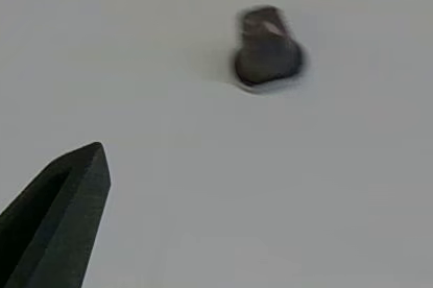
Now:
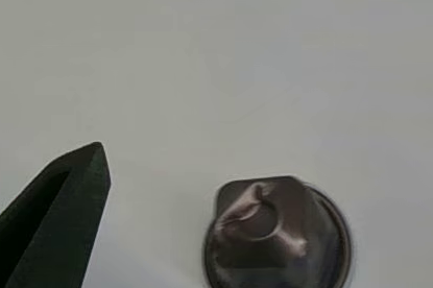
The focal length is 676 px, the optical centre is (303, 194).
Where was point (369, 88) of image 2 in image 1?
[288, 3]
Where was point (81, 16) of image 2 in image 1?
[122, 3]
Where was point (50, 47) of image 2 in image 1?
[109, 19]
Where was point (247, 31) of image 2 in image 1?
out of view
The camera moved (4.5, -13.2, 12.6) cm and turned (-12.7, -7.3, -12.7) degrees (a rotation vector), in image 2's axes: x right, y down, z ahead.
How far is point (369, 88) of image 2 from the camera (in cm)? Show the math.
In image 1: (288, 3)
Lens distortion: small
Corrected for the turn = (288, 3) rotated by (12.7, 7.3, 12.7) degrees = (442, -163)
Shift in y = -163 − 88 = -251 px
Pixels from centre = -163 − 194 = -357 px
Depth = (focal length × move down − pixels from centre × move ahead) / shift = (676 × (-13.2) − (-357) × 12.6) / (-251) = (-8923.2 − (-4498.2)) / (-251) = -4425 / (-251) = 17.6 cm
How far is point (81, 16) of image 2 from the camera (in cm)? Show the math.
In image 1: (122, 3)
Lens distortion: small
Corrected for the turn = (122, 3) rotated by (12.7, 7.3, 12.7) degrees = (265, -195)
Shift in y = -195 − 16 = -211 px
Pixels from centre = -195 − 194 = -389 px
Depth = (focal length × move down − pixels from centre × move ahead) / shift = (676 × (-13.2) − (-389) × 12.6) / (-211) = (-8923.2 − (-4901.4)) / (-211) = -4021.8 / (-211) = 19.1 cm
